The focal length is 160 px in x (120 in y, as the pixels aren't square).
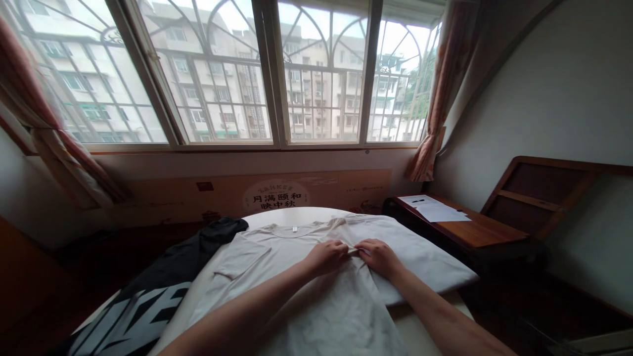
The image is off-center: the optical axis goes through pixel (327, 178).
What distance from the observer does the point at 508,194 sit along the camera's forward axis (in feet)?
3.778

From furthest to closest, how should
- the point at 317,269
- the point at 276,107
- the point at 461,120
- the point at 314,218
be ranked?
the point at 461,120 → the point at 276,107 → the point at 314,218 → the point at 317,269

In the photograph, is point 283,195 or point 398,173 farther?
point 398,173

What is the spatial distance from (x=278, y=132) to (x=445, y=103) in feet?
4.713

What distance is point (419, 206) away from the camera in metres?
1.303

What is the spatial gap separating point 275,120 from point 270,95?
0.220m

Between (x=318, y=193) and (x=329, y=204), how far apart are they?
0.230 metres

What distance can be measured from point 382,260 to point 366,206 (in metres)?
1.444

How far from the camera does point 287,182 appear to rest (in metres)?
1.425

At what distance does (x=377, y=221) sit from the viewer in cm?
61.9

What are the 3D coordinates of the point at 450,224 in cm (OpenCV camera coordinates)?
(80.5, 40.2, 103.4)

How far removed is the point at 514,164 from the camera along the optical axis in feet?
3.511

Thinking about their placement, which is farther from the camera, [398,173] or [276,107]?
[398,173]

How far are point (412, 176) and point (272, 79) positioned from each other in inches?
63.61

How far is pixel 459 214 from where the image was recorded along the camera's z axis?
1135 millimetres

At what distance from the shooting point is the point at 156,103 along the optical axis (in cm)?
100.6

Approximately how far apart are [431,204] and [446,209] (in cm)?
12.2

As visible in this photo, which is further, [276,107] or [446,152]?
[446,152]

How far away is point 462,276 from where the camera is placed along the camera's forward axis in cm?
37.8

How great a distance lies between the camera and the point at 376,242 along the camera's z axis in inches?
17.70

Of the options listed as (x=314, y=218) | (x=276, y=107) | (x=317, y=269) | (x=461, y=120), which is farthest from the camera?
(x=461, y=120)

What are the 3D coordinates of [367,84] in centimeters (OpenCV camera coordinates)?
(32.2, -100.8, 127.5)

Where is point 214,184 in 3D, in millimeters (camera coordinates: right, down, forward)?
(-944, 63, 1316)
